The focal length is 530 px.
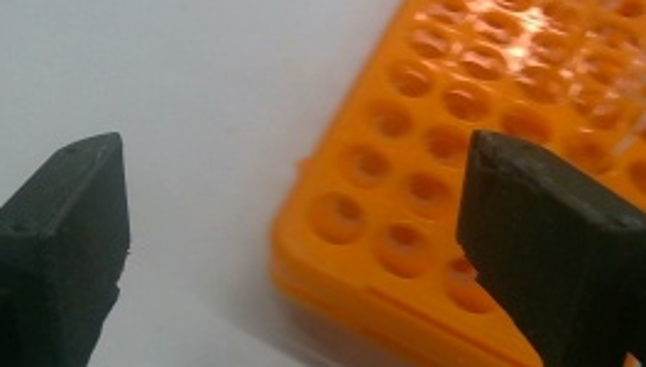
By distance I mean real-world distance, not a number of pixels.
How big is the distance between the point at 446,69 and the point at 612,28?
8.0 centimetres

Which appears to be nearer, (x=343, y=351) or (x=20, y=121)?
(x=343, y=351)

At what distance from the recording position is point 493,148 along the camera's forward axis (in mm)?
97

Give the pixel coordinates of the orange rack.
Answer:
[522,126]

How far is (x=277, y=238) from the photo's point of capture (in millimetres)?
165

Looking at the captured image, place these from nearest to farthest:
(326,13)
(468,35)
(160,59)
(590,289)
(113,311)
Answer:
(590,289) → (113,311) → (468,35) → (160,59) → (326,13)

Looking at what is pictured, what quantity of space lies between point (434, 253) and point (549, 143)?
0.065m

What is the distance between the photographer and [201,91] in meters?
0.249

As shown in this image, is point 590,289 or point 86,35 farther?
point 86,35

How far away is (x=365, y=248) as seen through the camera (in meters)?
0.166

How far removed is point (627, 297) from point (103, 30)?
10.14 inches

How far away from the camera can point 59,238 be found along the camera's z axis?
0.068 meters

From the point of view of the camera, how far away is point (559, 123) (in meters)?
0.203

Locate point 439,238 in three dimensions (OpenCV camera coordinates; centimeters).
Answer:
(3.5, 1.7, 17.2)

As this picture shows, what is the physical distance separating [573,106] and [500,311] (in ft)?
0.298

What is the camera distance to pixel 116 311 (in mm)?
190

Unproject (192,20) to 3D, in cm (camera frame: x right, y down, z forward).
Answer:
(-6.9, -8.6, 27.3)

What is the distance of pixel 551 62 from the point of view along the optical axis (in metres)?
0.220
